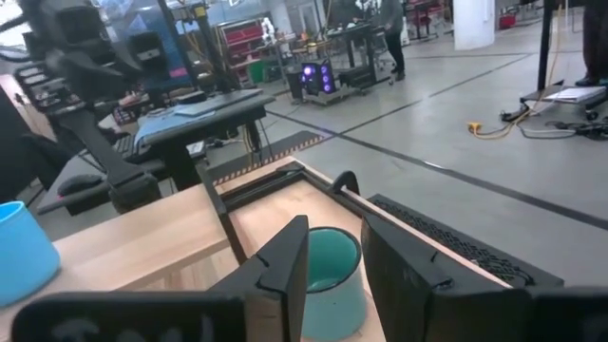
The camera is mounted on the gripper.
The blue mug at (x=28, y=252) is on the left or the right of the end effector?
Left.
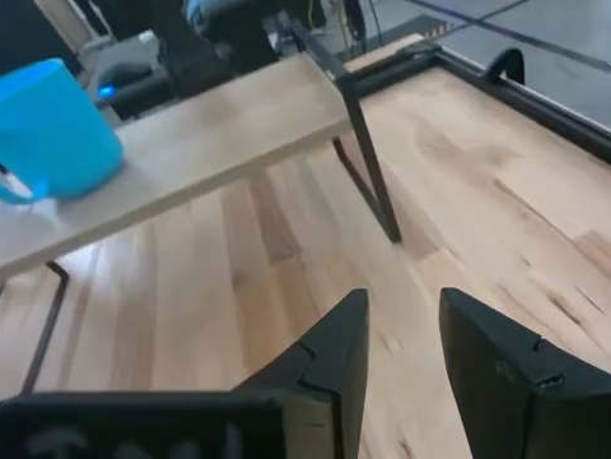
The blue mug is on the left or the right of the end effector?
Left.
